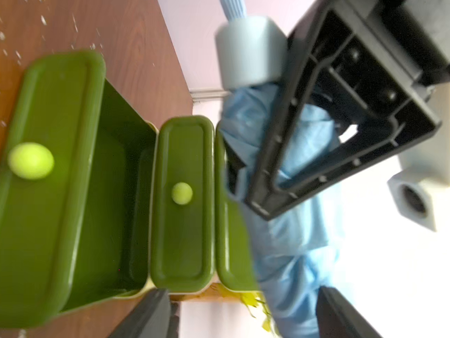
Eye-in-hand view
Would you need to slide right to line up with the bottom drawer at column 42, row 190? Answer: no
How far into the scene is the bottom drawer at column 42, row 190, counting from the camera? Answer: 17.1 centimeters
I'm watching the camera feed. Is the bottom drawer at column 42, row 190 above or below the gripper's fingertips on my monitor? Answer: above
